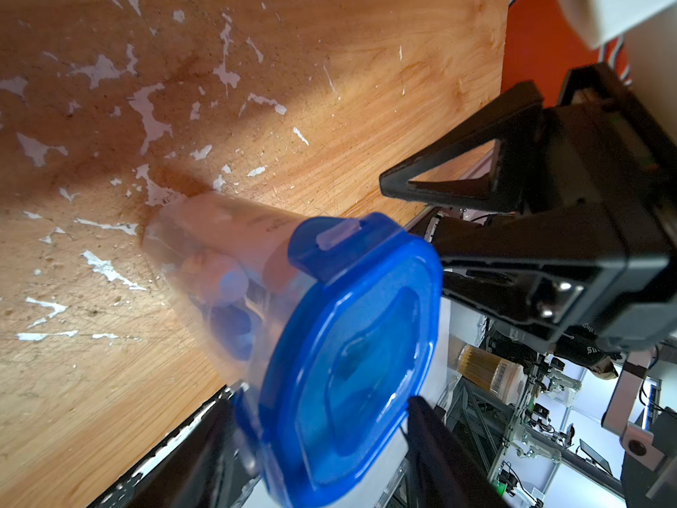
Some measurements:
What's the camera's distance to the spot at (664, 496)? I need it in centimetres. About 52.6 cm.
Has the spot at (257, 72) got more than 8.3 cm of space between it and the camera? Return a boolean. True
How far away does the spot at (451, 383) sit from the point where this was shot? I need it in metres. Somewhere near 0.762 m.
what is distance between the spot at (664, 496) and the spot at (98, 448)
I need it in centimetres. Close to 81.0 cm.
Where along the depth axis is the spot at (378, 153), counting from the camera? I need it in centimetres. Its depth is about 30.4 cm.
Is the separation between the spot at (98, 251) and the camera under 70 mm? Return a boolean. False
